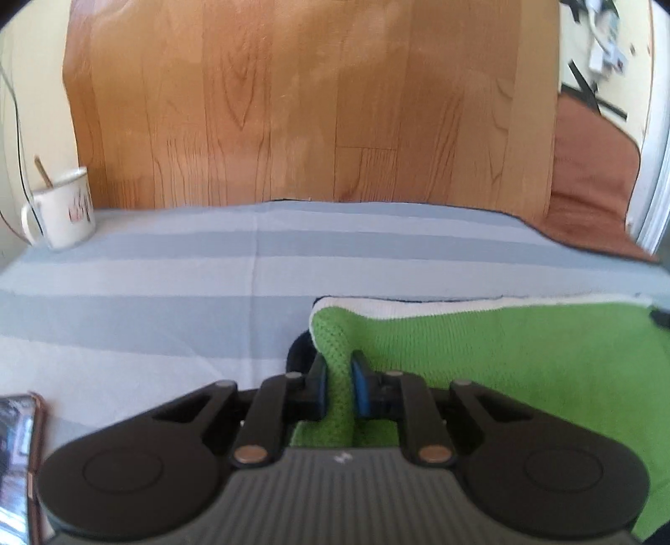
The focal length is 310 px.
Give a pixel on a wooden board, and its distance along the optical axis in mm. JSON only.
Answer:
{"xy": [293, 105], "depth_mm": 361}

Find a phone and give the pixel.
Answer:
[17,461]

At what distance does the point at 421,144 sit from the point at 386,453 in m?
0.442

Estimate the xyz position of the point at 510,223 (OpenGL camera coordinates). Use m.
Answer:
(0.251, 0.097, -0.410)

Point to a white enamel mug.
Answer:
(63, 210)

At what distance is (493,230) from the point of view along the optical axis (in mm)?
379

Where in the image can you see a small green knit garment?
[524,356]

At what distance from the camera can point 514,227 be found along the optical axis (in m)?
0.395

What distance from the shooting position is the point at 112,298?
219 millimetres

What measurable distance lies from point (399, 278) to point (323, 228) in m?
0.119

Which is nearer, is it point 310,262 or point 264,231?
point 310,262

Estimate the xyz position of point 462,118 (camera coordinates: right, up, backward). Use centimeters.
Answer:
(18.0, 25.3, -39.0)

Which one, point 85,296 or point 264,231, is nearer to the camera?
point 85,296

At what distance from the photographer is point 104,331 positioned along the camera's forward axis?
187 millimetres

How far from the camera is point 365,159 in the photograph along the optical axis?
0.419 m

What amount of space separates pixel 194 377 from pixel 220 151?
33.7 centimetres

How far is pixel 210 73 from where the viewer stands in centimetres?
31.1

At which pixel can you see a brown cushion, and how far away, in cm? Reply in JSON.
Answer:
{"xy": [595, 180], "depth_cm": 43.7}

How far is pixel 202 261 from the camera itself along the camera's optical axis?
0.900ft

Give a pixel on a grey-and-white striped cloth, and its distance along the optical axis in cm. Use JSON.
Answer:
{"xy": [168, 294], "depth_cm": 23.1}

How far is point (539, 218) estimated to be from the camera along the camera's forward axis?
0.437 metres

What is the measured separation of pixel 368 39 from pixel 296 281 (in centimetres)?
33.2

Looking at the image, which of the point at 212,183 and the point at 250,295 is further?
the point at 212,183
